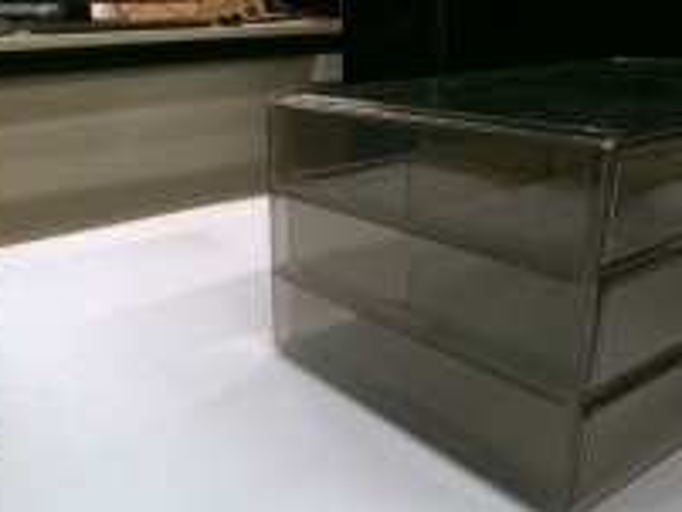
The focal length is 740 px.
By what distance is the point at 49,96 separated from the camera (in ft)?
3.779

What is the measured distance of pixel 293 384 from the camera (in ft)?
0.939

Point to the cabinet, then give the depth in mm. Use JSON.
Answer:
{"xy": [561, 228], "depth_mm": 197}

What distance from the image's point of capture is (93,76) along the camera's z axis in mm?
1191

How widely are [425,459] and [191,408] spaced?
8.6 cm

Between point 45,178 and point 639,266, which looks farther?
point 45,178

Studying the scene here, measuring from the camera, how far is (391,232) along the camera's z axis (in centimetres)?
24.7

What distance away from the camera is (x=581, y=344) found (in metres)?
0.199

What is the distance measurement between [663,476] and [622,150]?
0.111m

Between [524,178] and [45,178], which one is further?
[45,178]

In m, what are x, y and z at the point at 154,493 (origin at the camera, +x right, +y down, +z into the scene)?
(-0.058, 0.073, 0.222)

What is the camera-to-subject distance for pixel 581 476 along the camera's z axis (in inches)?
8.38

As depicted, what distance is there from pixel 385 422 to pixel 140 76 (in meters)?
1.114

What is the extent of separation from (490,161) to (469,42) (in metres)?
1.030

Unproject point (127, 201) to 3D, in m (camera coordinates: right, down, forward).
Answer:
(-0.386, -0.098, 1.293)

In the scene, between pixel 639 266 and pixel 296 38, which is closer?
pixel 639 266

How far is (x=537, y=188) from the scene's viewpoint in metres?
0.200

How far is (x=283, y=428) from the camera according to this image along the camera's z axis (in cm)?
25.8
